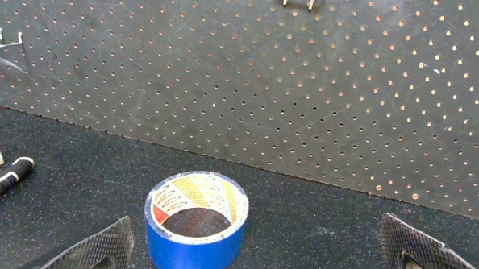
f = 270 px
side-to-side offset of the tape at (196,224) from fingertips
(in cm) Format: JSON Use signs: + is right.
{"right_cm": -6.7}

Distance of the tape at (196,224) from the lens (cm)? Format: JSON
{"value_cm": 27.9}

